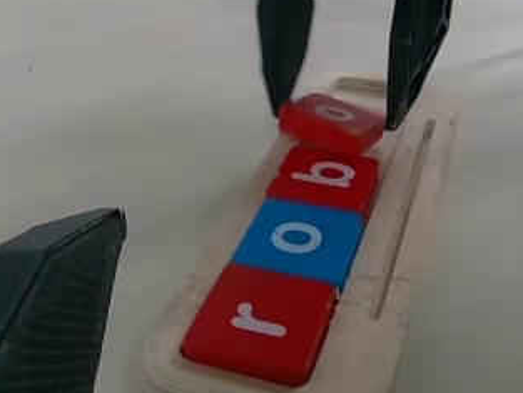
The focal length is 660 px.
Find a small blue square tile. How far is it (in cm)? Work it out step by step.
Location: (293, 238)
Opposite edges: (250, 227), (354, 251)
Span in pixels = √((354 - 250)² + (251 - 227)²) = 107 px
Actual span ≈ 2.9 cm
Distance from the camera = focal length · actual span / span in pixels = 660 · 2.9 / 107 = 17.9 cm
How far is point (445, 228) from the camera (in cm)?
19.9
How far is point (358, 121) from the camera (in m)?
0.210
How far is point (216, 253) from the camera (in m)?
0.178
